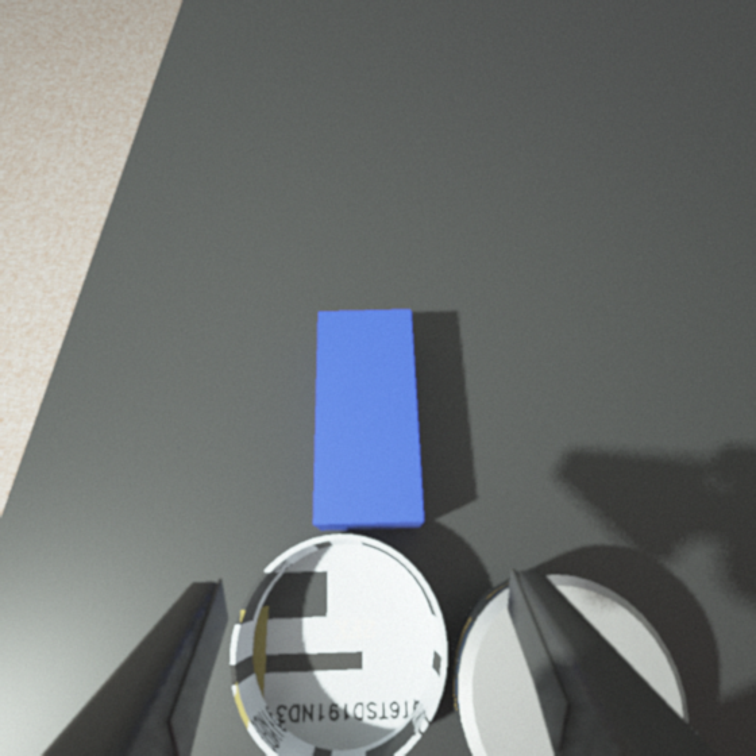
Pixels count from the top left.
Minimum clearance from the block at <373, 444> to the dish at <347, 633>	4mm
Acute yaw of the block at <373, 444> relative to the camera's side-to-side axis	88°
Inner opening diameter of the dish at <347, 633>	82mm
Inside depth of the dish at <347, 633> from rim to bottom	24mm
